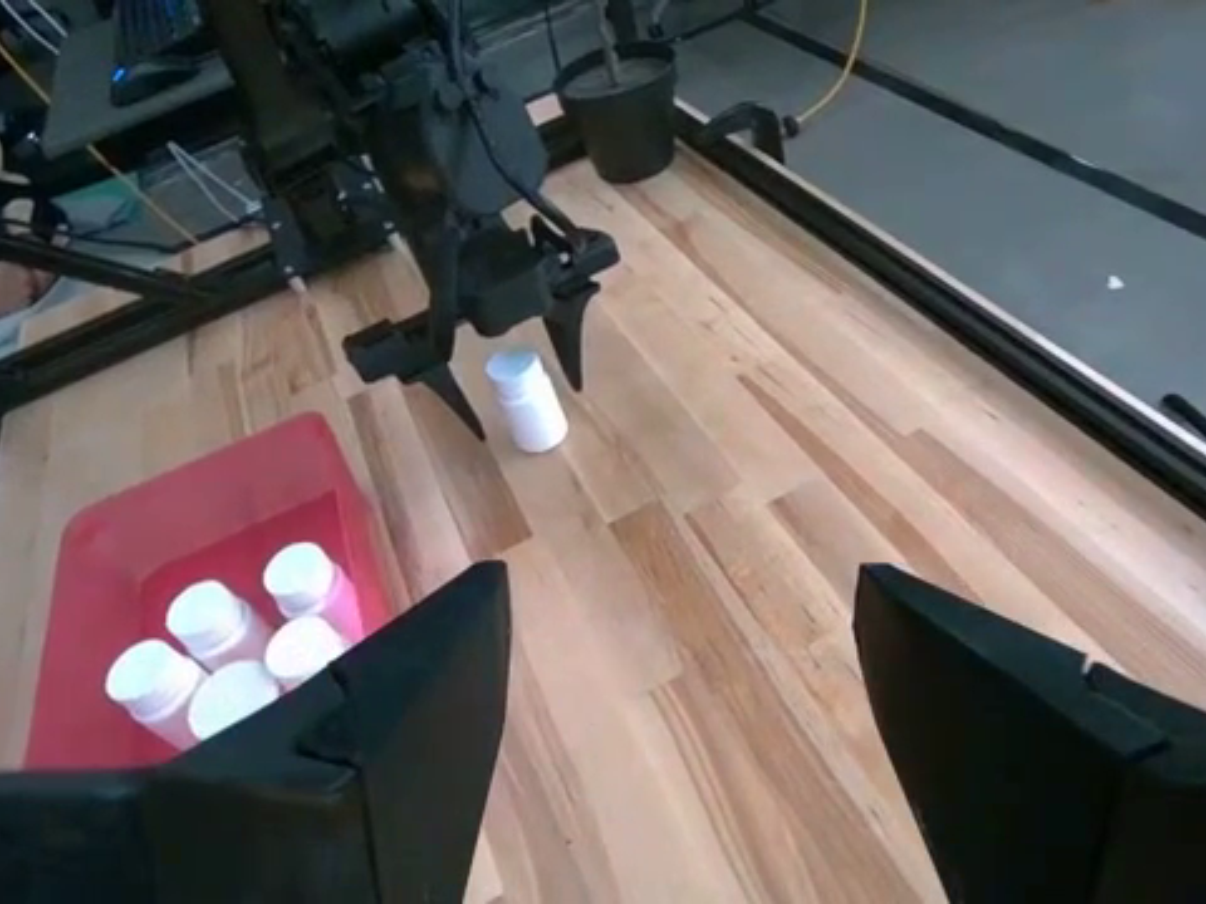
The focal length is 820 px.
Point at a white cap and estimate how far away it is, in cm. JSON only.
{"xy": [237, 689], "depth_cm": 41.1}
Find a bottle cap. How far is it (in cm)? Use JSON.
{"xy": [305, 576], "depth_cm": 45.1}
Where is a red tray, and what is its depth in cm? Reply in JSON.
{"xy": [204, 523], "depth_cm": 57.7}
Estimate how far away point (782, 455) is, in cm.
52.5
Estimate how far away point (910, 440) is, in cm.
51.0
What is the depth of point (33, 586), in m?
0.606
